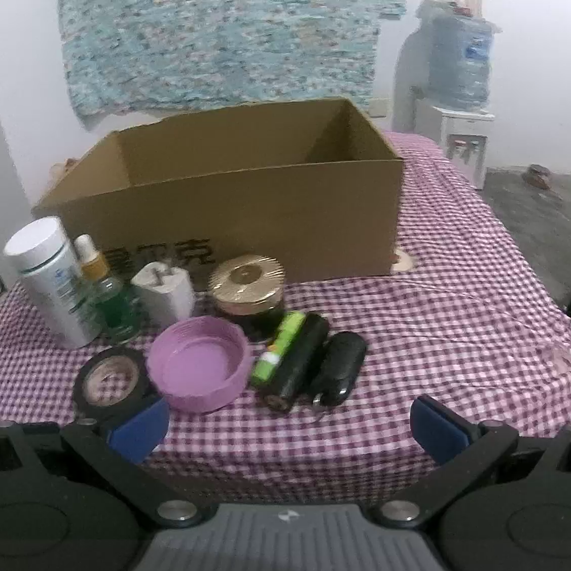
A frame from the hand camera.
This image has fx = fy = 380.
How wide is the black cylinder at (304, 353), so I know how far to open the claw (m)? 0.022
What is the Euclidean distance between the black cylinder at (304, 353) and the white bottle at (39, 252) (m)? 0.212
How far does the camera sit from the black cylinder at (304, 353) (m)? 0.263
